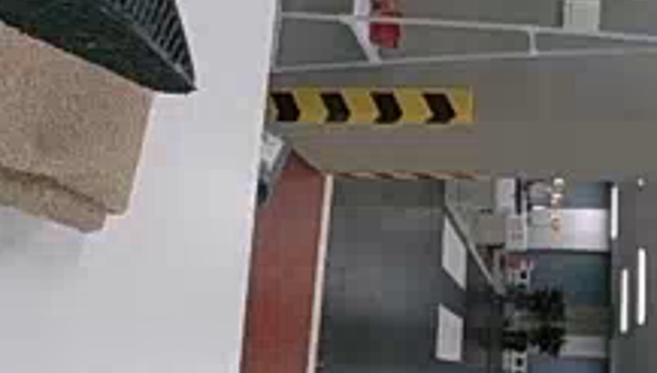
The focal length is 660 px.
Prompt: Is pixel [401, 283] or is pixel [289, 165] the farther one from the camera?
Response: Pixel [401, 283].

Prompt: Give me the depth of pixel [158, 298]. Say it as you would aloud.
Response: Forty-nine centimetres.

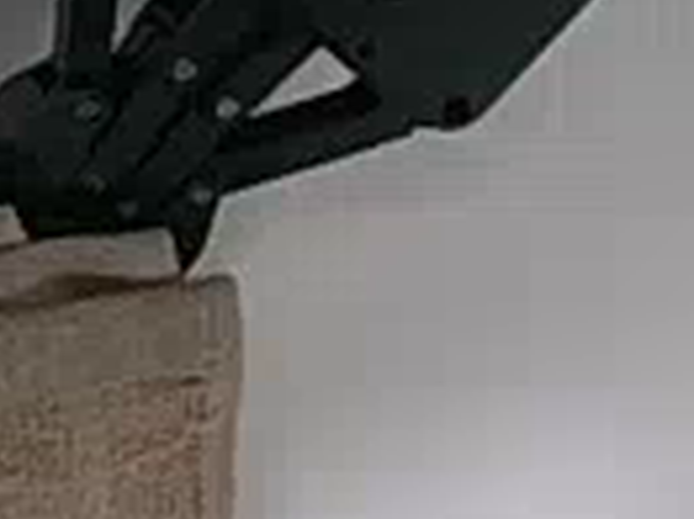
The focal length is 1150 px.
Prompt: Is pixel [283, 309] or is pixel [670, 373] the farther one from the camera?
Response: Pixel [670, 373].

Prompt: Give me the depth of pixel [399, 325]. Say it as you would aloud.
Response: Thirty-two centimetres.

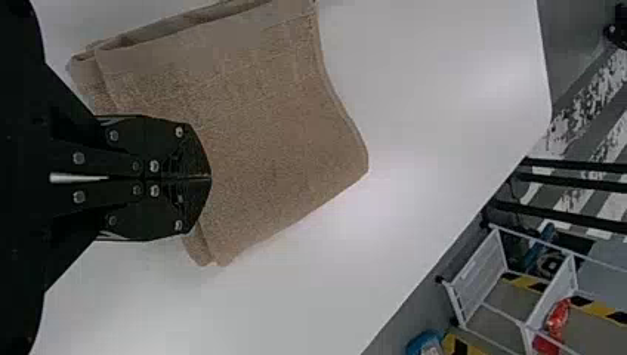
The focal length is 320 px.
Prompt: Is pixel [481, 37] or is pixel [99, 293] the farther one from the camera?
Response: Pixel [481, 37].

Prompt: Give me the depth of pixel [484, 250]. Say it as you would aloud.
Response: One hundred ninety-nine centimetres.

